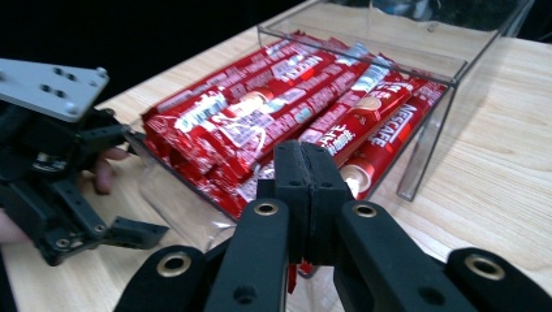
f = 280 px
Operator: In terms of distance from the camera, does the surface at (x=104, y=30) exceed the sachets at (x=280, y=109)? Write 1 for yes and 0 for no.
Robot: 1
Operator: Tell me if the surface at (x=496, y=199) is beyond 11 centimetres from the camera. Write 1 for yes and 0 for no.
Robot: 1
